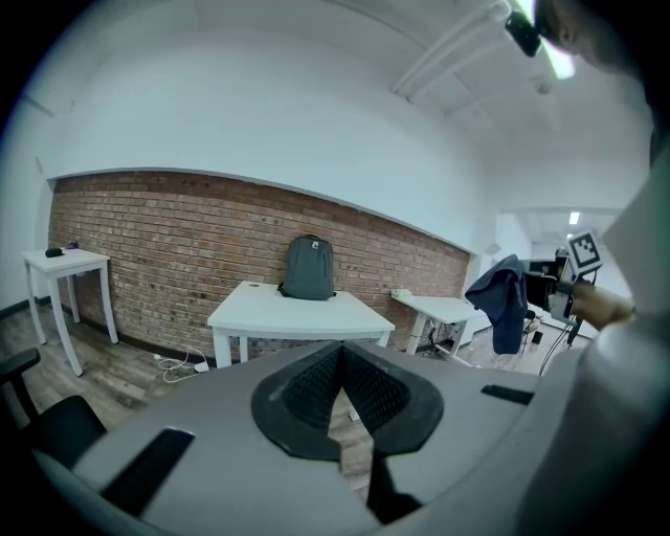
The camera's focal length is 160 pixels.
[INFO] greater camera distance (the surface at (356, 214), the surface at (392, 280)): the surface at (392, 280)
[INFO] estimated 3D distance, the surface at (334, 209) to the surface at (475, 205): 190 cm
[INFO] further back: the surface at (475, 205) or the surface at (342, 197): the surface at (475, 205)
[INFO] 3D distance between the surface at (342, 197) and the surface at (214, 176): 91 cm
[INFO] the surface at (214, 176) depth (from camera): 83 cm
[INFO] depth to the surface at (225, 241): 92 cm
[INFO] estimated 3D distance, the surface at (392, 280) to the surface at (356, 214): 68 cm
